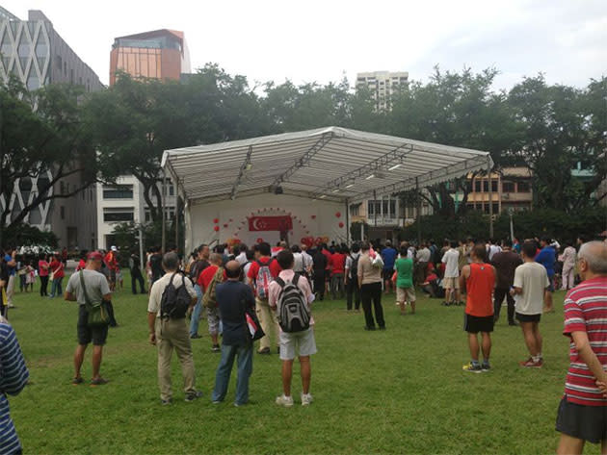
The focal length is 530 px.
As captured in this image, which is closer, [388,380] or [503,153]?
[388,380]

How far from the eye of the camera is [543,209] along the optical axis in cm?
3231

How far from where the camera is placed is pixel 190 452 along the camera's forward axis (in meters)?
4.23

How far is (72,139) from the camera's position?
31547 mm

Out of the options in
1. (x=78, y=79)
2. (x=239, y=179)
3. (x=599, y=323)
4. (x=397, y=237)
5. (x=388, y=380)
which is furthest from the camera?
(x=78, y=79)

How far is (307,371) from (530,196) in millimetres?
60455

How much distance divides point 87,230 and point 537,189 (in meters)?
49.9

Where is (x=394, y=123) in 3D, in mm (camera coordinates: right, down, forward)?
(4650, -5314, 27281)

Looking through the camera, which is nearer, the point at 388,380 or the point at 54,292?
the point at 388,380

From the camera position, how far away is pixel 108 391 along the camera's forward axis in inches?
238

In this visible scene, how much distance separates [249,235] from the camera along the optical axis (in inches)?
811

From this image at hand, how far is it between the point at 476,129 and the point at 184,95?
14.9 metres

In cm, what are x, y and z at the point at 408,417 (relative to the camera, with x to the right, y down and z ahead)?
(95, 173, 486)

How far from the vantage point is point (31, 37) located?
55.8m

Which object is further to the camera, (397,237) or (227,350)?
(397,237)

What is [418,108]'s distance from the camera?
86.8 ft

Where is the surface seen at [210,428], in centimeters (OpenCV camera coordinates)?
(-82, 178, 473)

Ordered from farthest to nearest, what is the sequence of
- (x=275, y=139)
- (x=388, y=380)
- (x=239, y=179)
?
1. (x=239, y=179)
2. (x=275, y=139)
3. (x=388, y=380)

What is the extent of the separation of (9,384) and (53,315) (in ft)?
38.4

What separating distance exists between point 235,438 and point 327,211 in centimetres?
1695

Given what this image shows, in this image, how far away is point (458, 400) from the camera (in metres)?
5.32

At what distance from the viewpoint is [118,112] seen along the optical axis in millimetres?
27312

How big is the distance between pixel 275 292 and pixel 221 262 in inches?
108
